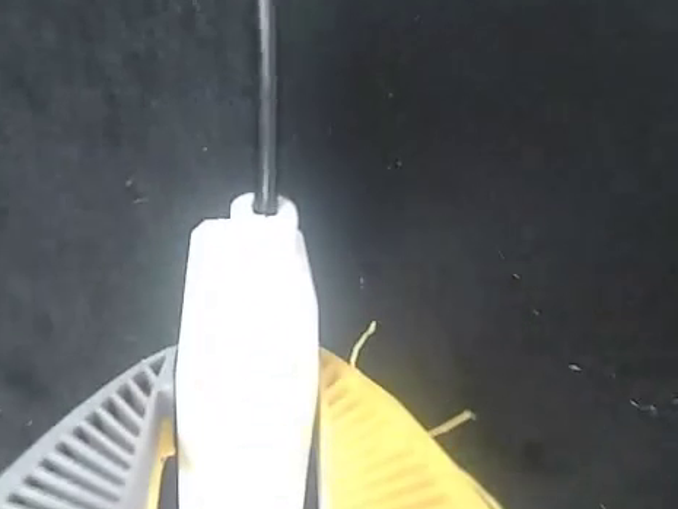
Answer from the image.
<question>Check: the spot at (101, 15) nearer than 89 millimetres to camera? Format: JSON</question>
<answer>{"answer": false}</answer>
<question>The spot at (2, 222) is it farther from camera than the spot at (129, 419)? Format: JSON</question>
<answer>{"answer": true}</answer>
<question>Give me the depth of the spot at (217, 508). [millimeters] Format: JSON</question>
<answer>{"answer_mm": 116}</answer>
